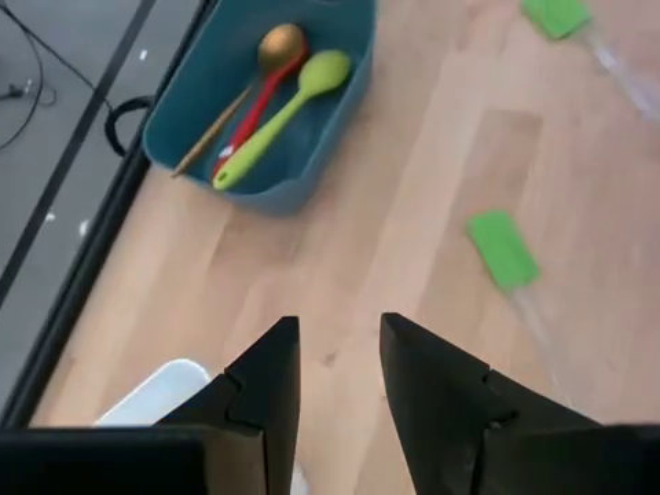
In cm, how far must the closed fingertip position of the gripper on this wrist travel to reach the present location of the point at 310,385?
25.7

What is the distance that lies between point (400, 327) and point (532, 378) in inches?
10.54

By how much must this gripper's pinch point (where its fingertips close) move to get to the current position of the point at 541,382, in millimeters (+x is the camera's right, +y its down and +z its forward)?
(145, 74, 209)

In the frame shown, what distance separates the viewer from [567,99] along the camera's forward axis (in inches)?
14.83

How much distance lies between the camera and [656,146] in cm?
35.1

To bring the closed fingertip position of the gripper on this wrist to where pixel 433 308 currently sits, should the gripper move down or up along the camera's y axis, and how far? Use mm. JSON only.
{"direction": "down", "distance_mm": 27}

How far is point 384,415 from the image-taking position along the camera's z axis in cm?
33.3

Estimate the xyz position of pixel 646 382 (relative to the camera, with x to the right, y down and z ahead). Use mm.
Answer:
(207, 89, 306)

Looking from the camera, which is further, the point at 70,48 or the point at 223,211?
the point at 70,48

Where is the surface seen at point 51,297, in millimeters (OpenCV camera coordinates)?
(-967, 175, 1463)

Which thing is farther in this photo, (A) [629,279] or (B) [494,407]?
(A) [629,279]

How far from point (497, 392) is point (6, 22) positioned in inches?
104.00

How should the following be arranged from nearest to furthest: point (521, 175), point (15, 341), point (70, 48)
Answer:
point (521, 175) → point (15, 341) → point (70, 48)

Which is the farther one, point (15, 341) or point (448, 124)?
point (15, 341)

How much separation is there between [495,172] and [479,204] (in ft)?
0.10

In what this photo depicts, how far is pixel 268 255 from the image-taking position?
0.39 meters

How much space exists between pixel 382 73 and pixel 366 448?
32.6 cm

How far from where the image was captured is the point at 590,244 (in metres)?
0.34

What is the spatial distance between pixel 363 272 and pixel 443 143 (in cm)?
13.1

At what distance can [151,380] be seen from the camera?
296 mm

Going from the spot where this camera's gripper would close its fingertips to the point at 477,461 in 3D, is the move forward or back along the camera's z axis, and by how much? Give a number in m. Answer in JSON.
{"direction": "back", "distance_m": 0.049}

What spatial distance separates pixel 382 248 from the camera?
0.37 meters

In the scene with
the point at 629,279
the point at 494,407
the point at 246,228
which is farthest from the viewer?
the point at 246,228

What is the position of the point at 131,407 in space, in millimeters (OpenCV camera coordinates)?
(-140, 113, 302)

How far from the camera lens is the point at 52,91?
174.7cm

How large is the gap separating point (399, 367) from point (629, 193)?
334mm

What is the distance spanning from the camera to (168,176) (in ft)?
1.45
